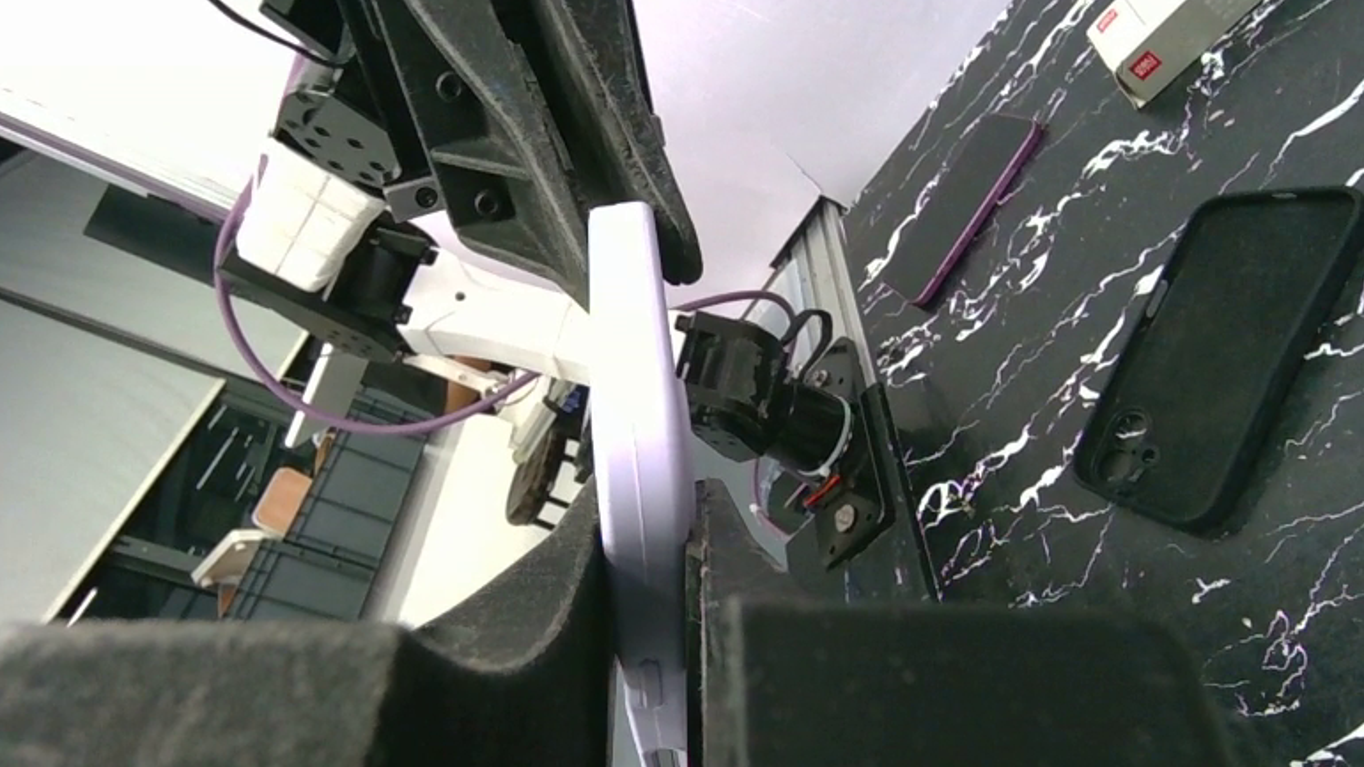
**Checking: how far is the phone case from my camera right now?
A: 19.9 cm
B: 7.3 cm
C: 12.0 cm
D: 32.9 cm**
D

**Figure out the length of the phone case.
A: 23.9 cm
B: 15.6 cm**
B

